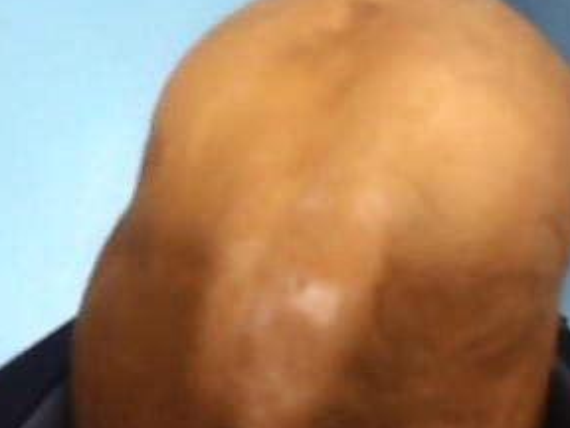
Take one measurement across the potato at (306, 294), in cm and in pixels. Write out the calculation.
Physical span: about 4.9 cm
Endpoints: (101, 255), (556, 343)
Span in the image = sqrt((556 - 101)^2 + (343 - 255)^2) = 463 px
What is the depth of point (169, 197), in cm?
8.8
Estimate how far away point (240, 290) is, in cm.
8.1
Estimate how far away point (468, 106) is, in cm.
8.7
